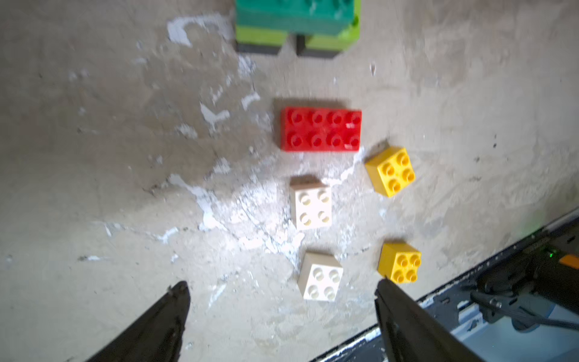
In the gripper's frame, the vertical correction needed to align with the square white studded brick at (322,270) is 6 cm down.
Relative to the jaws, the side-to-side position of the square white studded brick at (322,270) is 3 cm right.
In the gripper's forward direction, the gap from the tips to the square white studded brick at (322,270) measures 6 cm.
